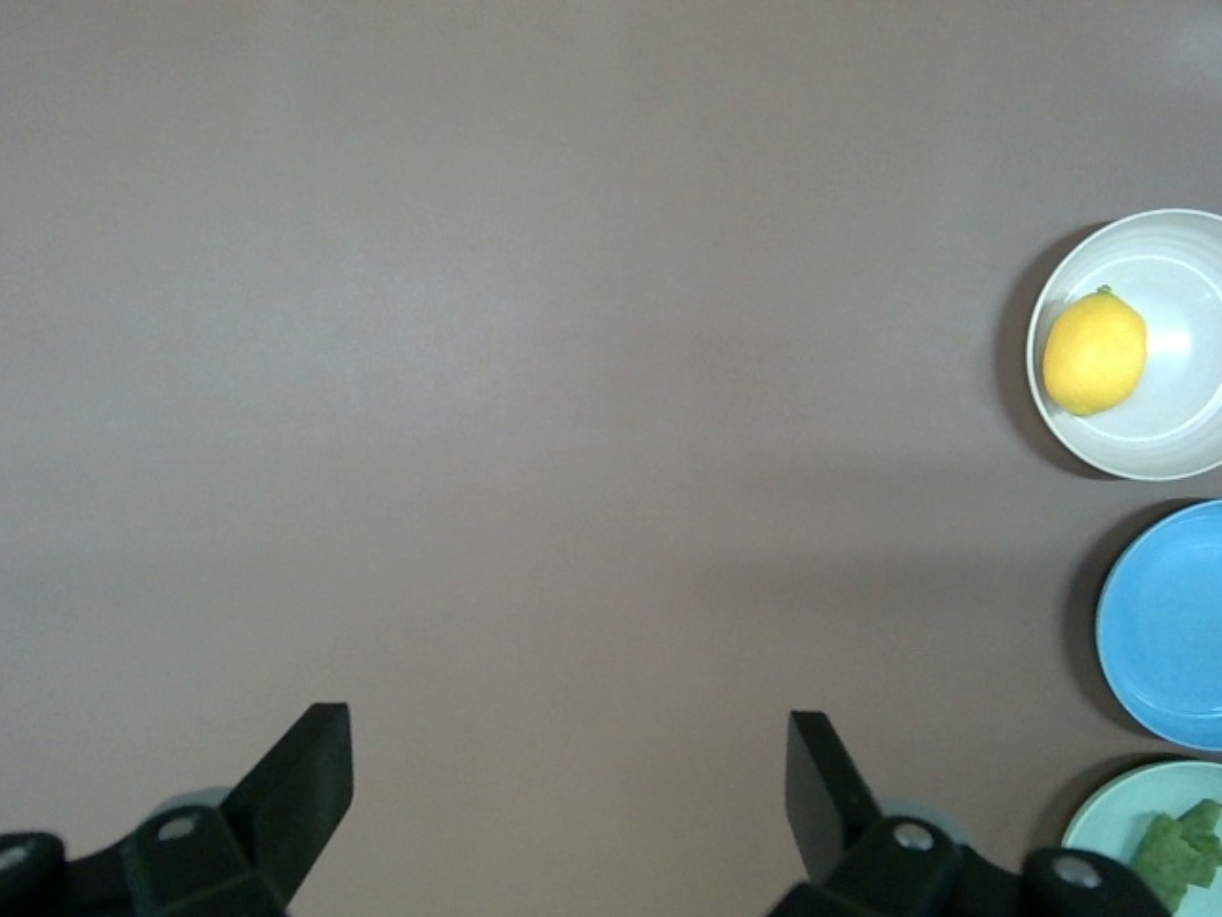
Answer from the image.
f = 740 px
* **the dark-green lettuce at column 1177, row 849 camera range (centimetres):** 59.1
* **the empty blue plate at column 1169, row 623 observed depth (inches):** 22.7
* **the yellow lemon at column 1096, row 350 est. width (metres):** 0.069
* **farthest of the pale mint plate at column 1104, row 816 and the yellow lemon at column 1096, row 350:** pale mint plate
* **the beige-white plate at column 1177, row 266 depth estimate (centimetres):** 55.0
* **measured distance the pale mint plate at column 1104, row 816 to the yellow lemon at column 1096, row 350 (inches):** 14.9
